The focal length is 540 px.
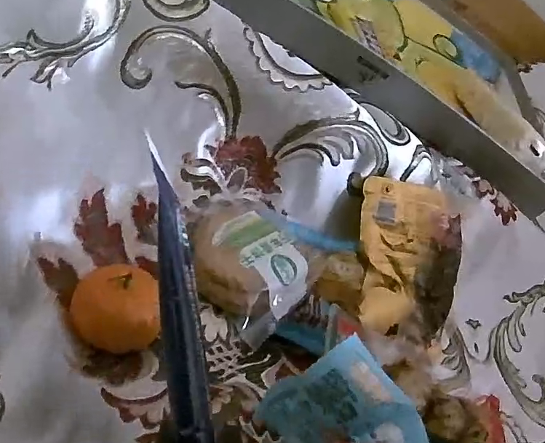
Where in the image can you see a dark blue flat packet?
[183, 313]

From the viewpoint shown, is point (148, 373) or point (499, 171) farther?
point (499, 171)

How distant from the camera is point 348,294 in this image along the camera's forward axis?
0.293 metres

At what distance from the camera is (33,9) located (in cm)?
25.6

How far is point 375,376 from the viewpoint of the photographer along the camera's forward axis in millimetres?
181

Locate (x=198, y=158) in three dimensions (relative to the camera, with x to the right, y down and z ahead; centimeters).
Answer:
(-3.8, -3.4, 28.3)

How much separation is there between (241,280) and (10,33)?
0.180 metres

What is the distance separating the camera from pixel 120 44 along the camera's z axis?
275 mm

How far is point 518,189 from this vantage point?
1.277ft

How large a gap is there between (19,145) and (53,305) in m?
0.084

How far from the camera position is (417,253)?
0.316m

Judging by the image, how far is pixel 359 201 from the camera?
12.81 inches

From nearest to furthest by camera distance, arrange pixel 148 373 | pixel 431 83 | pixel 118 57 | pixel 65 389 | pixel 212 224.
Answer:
pixel 65 389 < pixel 148 373 < pixel 212 224 < pixel 118 57 < pixel 431 83

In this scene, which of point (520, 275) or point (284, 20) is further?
point (520, 275)

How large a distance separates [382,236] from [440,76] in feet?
0.795

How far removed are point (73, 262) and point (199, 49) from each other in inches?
5.21

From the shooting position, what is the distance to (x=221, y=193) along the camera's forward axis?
0.947 ft

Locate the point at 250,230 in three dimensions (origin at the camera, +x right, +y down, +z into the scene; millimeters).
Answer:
(-10, 4, 252)
